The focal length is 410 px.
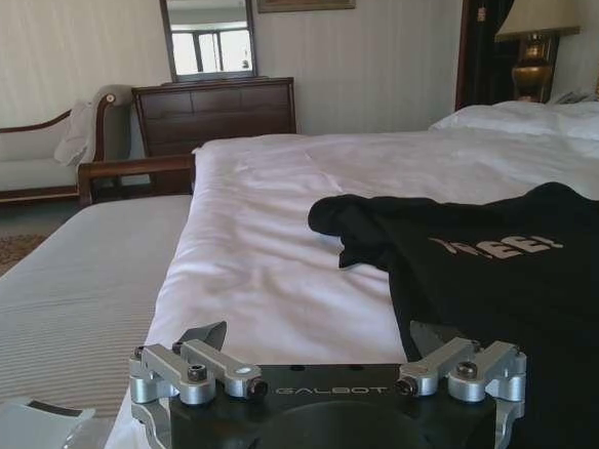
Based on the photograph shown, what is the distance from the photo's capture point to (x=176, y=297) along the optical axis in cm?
45.3

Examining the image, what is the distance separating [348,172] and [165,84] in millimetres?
2490

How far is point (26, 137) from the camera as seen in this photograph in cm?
316.2

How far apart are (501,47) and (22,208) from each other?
4.12 m

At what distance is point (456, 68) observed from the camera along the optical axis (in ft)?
11.91

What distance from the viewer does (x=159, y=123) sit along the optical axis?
2964 mm

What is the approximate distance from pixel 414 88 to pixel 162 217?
9.898 feet

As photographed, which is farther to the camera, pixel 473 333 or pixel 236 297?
pixel 236 297

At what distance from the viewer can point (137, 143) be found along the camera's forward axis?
3.35 m

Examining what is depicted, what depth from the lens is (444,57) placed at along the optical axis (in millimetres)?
3607

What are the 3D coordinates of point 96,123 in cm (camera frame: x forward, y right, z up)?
(266.1, -133.1, 66.3)

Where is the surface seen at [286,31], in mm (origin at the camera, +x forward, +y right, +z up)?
(3348, -104, 1580)

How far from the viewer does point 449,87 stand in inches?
145.60

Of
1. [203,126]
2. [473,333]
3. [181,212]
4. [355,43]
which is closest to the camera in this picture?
[473,333]

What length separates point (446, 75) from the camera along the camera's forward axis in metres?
3.66

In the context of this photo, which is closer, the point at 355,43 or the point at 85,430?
the point at 85,430

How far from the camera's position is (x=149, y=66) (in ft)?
10.73

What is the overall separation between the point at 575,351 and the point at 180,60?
3.46 m

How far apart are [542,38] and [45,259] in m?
2.76

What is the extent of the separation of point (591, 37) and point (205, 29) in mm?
2586

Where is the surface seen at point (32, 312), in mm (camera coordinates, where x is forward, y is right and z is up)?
(768, -516, -170)

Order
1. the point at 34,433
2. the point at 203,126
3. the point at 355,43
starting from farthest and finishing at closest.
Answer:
the point at 355,43, the point at 203,126, the point at 34,433
